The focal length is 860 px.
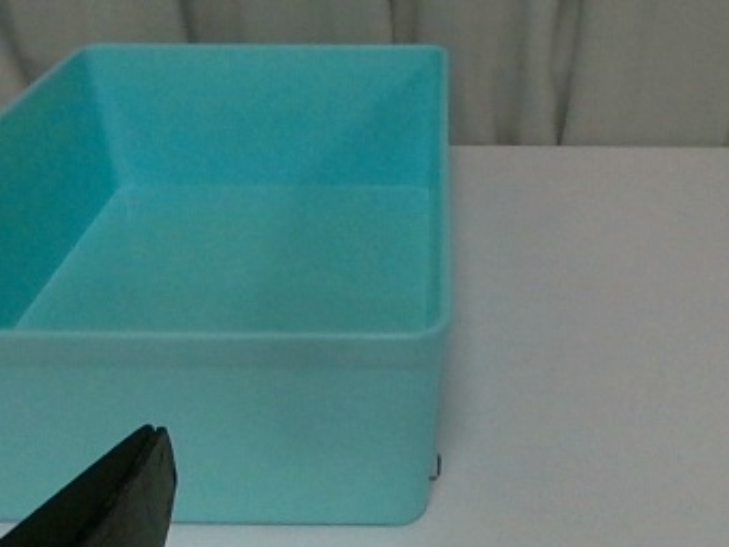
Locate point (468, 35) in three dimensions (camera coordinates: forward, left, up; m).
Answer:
(0.609, -0.075, 0.171)

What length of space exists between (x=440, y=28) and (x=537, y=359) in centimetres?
26.0

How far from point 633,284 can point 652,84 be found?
0.17 metres

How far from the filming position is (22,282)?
19.81 inches

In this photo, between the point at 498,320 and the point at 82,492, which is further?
the point at 498,320

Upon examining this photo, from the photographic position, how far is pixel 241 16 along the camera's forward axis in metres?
0.61

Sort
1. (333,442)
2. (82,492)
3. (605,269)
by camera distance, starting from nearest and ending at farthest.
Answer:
(82,492)
(333,442)
(605,269)

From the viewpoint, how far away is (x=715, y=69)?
0.61m

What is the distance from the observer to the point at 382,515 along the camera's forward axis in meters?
0.37

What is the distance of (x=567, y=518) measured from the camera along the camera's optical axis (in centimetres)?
38.5

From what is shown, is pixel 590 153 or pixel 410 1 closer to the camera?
pixel 410 1

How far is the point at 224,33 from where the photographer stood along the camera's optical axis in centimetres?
62.6

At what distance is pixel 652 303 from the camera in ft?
1.72

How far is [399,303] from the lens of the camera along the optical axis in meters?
0.51

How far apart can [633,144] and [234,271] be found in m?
0.34

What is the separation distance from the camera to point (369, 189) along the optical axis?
24.86 inches

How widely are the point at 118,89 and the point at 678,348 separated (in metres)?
0.40

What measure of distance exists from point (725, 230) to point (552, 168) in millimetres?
151

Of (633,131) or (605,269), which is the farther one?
(633,131)

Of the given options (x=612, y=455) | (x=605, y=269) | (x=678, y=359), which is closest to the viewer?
(x=612, y=455)

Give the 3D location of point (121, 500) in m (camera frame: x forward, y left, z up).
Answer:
(0.088, 0.024, -0.023)

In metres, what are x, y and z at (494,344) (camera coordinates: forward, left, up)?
(0.492, -0.075, -0.041)

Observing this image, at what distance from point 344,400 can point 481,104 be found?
15.15 inches
